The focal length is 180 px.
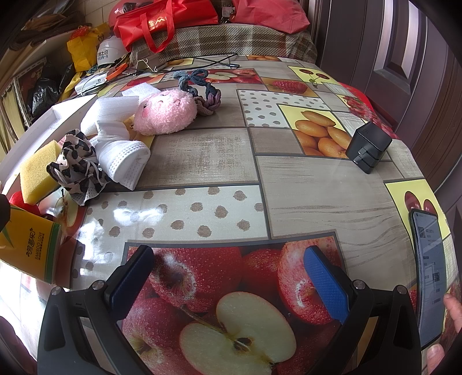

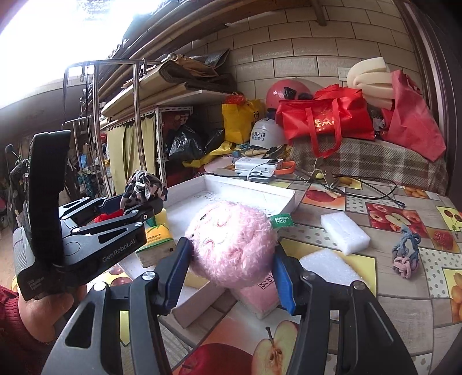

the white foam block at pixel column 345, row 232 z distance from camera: 223 millimetres.
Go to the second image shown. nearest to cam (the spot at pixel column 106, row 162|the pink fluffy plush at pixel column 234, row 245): The pink fluffy plush at pixel column 234, row 245.
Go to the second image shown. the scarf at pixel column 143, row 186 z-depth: 178 millimetres.
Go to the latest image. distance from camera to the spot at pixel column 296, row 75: 803 millimetres.
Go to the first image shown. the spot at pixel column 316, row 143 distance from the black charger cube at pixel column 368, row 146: 65 millimetres.
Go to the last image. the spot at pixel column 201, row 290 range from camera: 140 millimetres.
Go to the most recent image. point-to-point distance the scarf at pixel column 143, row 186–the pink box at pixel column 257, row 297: 162 millimetres.
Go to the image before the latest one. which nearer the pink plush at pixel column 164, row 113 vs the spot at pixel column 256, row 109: The pink plush at pixel column 164, row 113.
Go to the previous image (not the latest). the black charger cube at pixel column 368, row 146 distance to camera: 142 millimetres.
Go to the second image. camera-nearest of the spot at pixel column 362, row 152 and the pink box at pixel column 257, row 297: The pink box at pixel column 257, row 297.
